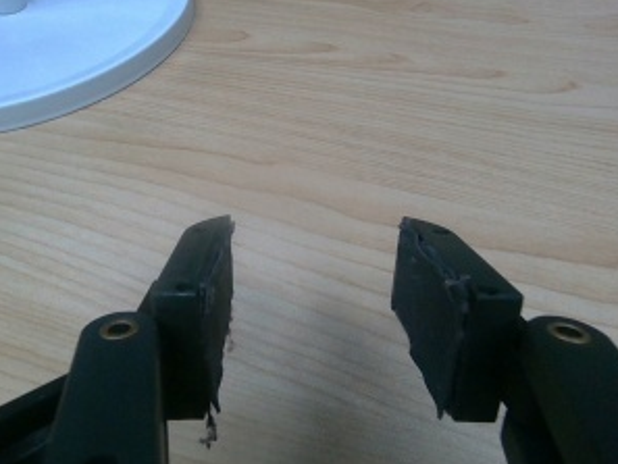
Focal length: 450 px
Operator: Which is nearest the camera out of the point at (248, 296) and the point at (417, 338)? Reply in plain English.
Robot: I'd say the point at (417, 338).
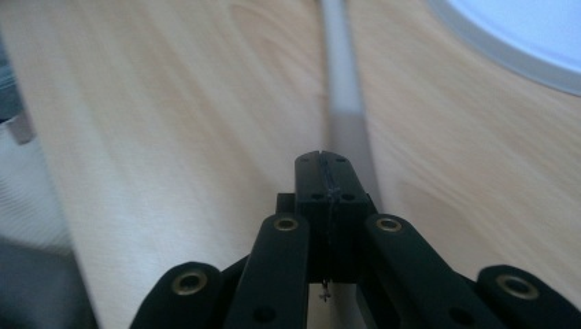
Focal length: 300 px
Operator: Which is nearest the camera out of the point at (578, 132) and the point at (130, 310)? Reply in plain English.
Robot: I'd say the point at (130, 310).
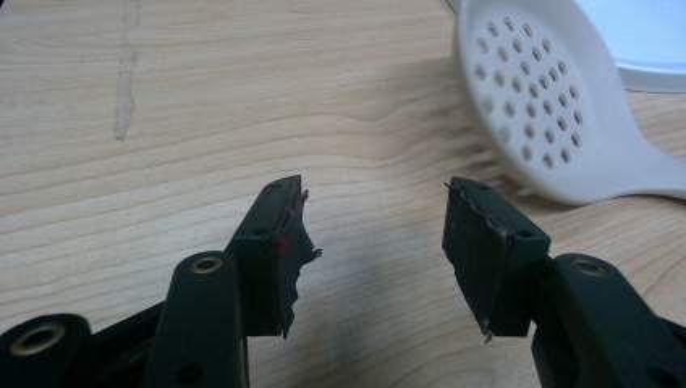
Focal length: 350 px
Operator: Which is nearest the camera out of the point at (288, 261) and the point at (440, 175)? Reply in plain English.
Robot: I'd say the point at (288, 261).
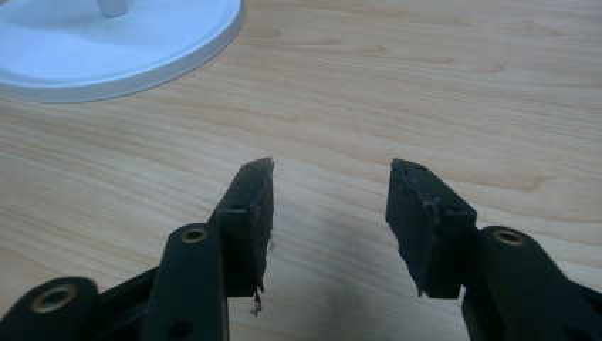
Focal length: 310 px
Operator: Which is nearest the camera out of the point at (252, 145) and the point at (178, 262)? Reply in plain English.
Robot: I'd say the point at (178, 262).
